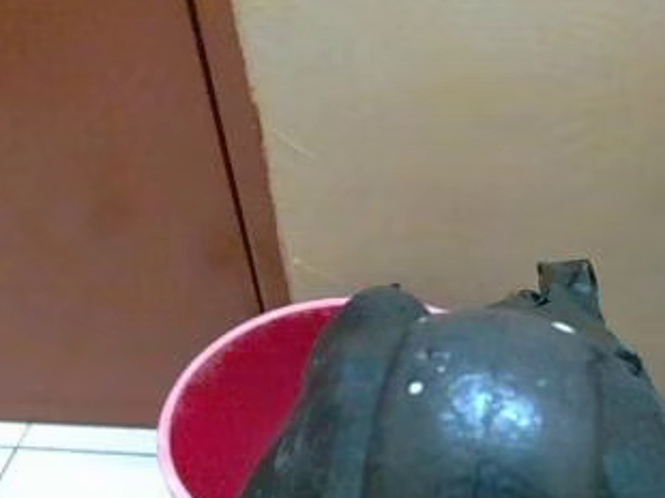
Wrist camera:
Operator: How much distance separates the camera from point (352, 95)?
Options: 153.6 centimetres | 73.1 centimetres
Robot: 73.1 centimetres
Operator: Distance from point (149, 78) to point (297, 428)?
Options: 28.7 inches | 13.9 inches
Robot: 28.7 inches
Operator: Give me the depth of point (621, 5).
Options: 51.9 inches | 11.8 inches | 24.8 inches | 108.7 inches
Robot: 24.8 inches
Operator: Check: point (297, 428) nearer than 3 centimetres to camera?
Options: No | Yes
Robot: No
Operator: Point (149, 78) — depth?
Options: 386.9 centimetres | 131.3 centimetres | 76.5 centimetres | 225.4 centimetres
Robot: 76.5 centimetres
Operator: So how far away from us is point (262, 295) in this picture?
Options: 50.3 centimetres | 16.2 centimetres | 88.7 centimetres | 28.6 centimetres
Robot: 88.7 centimetres
